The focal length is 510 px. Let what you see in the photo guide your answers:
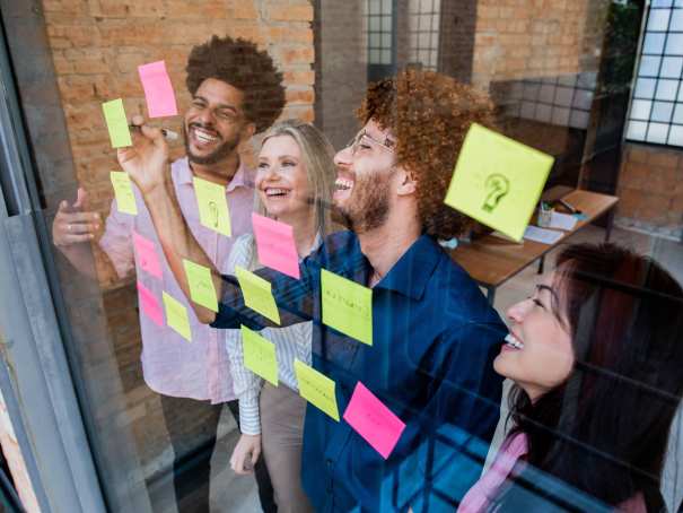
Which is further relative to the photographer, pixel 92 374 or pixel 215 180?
pixel 92 374

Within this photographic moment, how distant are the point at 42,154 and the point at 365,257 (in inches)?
34.6

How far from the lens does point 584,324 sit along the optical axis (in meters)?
0.51

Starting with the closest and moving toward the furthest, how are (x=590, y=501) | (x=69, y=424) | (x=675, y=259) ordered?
1. (x=675, y=259)
2. (x=590, y=501)
3. (x=69, y=424)

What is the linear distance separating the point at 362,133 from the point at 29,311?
0.99 m

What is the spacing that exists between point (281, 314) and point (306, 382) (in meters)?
0.15

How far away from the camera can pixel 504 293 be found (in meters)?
0.58

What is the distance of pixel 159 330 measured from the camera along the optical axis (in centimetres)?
143

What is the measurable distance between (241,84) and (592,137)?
2.18 ft

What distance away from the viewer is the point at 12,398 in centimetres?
129

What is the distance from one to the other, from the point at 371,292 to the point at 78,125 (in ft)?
3.01

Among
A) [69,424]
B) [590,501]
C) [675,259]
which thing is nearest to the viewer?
[675,259]

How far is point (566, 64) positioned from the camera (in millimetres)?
454

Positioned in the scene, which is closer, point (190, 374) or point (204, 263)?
point (204, 263)

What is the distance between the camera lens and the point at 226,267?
3.50ft

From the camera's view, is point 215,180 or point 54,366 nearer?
point 215,180

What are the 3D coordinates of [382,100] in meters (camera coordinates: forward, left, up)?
(0.63, -0.05, 0.19)

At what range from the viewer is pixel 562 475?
2.02ft

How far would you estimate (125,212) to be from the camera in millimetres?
1327

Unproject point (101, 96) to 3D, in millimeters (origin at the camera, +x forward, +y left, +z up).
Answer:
(1195, 564, 375)

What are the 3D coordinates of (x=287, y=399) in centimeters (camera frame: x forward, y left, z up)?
(116, 12, -33)

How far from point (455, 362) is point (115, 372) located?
1.19m

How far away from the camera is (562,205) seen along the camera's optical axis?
0.46 metres
